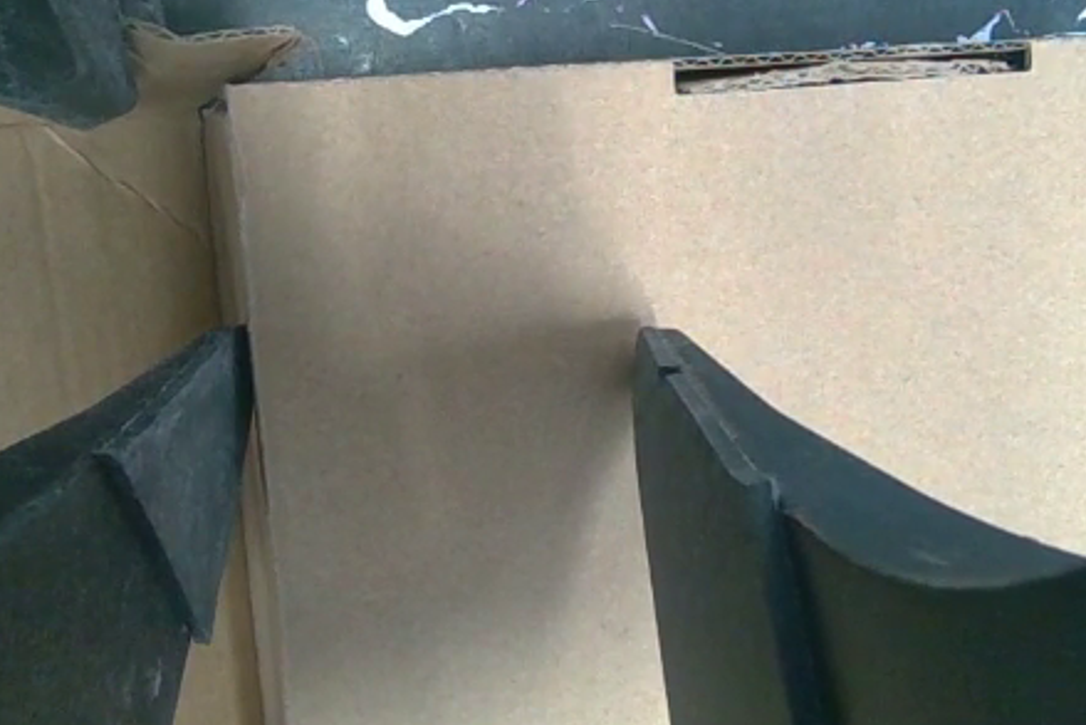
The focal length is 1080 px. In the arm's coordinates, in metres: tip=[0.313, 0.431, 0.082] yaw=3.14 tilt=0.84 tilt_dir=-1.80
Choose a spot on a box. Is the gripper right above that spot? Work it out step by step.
Box: at (975, 238)
Where the gripper would land: (437, 350)
Error right in the image ≈ 0.080 m
Error up in the image ≈ 0.014 m
Image right, in the arm's axes = (cos(yaw), sin(yaw)) = (cos(3.14), sin(3.14)) = (-1.000, 0.002)
Image up, in the arm's axes = (-sin(yaw), cos(yaw)) = (-0.002, -1.000)
Move = error right × image right + error up × image up = 0.080 × (-1.000, 0.002) + 0.014 × (-0.002, -1.000) = (-0.080, -0.014) m
Goal = tip + move = (0.313, 0.431) + (-0.080, -0.014) = (0.233, 0.417) m
Length of the move = √((-0.080)² + (-0.014)²) = 0.081 m
Lined up (within 0.02 m)? 0.081 ≥ 0.02, so no
